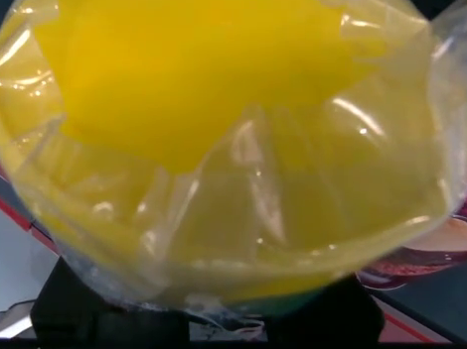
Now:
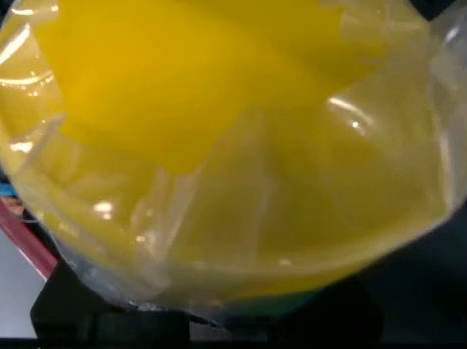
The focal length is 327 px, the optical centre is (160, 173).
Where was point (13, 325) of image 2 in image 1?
[4, 289]
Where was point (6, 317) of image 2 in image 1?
out of view
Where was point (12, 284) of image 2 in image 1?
out of view
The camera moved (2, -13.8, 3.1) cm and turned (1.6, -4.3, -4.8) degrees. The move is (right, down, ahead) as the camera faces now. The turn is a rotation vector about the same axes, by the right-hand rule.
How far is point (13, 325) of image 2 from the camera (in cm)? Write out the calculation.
In image 1: (4, 289)
Lens distortion: small
Without the rotation = (4, 289) rotated by (-1.6, 4.3, 4.8) degrees = (23, 283)
Parallax in y = 283 - 325 = -42 px
Pixels from centre = 283 - 173 = 110 px
Depth = (focal length · move down - pixels from centre · move ahead) / parallax = (327 · (-13.8) - 110 · 3.1) / (-42) = (-4512.6 - 341) / (-42) = -4853.6 / (-42) = 115.6 cm
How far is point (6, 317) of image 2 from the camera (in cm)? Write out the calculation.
In image 1: out of view, so can't triangulate
Depth by eye ≈ 116.7 cm
